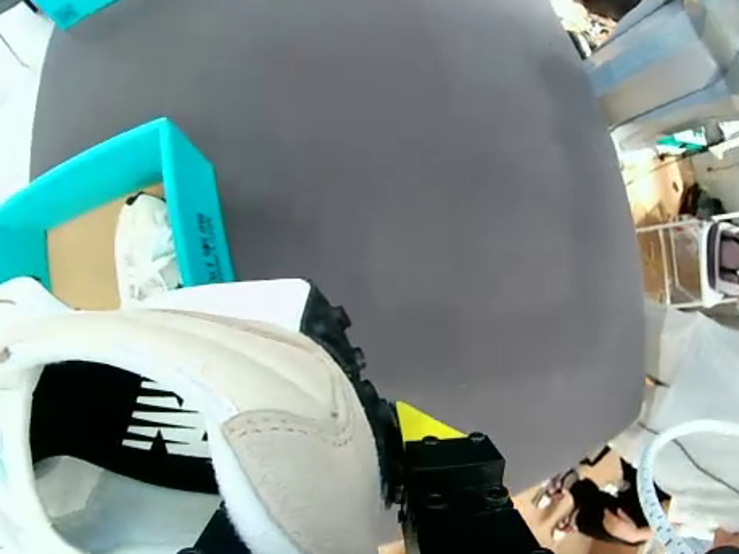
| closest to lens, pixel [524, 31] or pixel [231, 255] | pixel [231, 255] |
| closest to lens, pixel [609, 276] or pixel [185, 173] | pixel [185, 173] |
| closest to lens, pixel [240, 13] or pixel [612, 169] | pixel [240, 13] |
